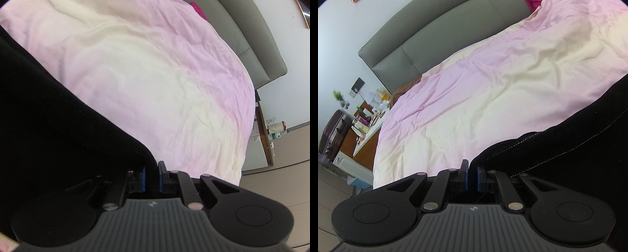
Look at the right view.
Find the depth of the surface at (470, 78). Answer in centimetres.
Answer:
Roughly 46.8 cm
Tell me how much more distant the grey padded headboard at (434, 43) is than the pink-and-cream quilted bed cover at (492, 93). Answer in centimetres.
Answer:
Roughly 37.3 cm
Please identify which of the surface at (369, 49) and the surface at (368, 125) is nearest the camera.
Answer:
The surface at (369, 49)
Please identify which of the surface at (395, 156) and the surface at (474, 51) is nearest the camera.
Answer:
The surface at (395, 156)
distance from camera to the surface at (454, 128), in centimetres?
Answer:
Roughly 38.0 cm
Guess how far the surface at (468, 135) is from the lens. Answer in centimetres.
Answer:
Roughly 33.9 cm
